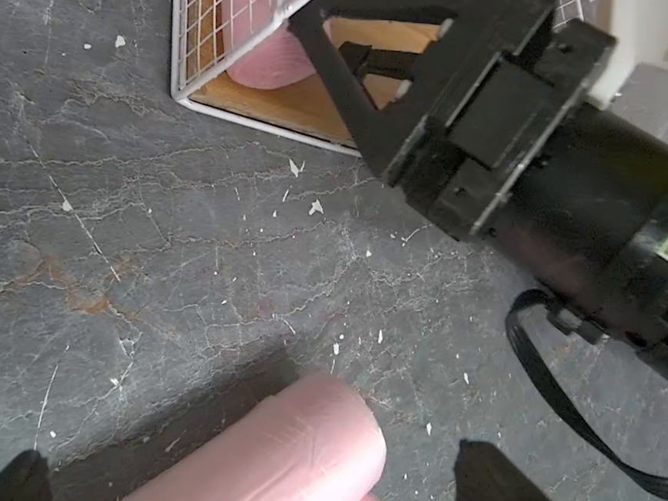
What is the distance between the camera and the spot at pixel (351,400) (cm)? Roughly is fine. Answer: Around 24 centimetres
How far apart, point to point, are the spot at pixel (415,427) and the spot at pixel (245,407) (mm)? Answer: Around 121 millimetres
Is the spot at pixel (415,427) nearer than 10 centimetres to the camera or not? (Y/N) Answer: N
